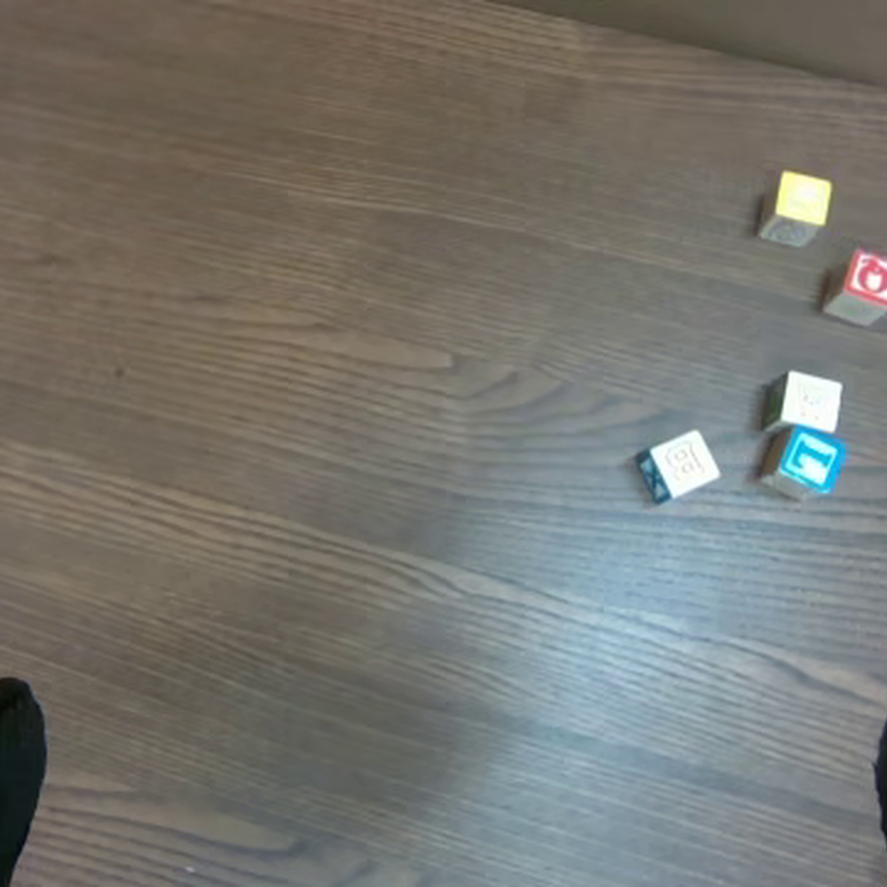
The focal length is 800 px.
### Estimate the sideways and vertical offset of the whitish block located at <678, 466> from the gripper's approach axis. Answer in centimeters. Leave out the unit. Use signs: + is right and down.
[12.6, 13.2]

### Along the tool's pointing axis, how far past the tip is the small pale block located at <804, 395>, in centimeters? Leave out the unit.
34.5

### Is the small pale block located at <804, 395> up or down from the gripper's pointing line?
down

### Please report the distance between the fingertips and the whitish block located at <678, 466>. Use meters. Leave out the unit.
0.368

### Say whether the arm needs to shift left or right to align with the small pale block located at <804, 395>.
right

